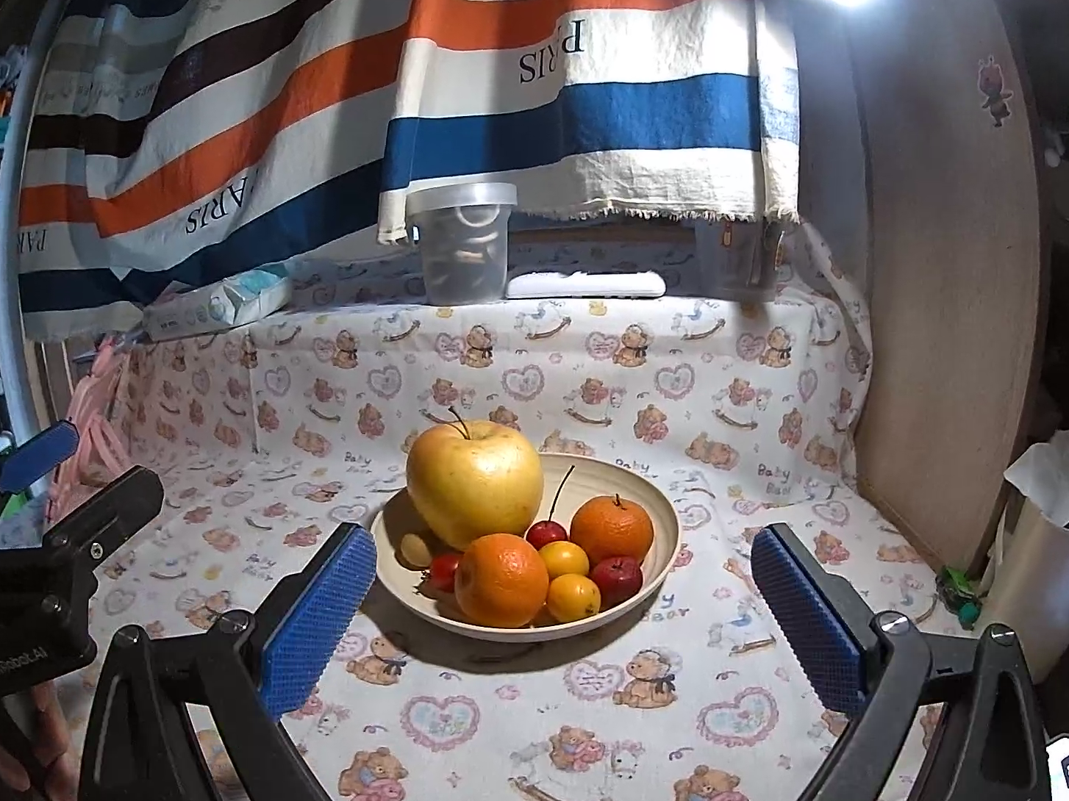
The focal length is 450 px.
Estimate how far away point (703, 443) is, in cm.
38.9
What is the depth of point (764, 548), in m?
0.097
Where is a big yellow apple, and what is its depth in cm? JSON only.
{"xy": [473, 475], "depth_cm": 24.7}
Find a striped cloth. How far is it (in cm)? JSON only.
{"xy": [256, 76], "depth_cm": 32.7}
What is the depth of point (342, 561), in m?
0.087
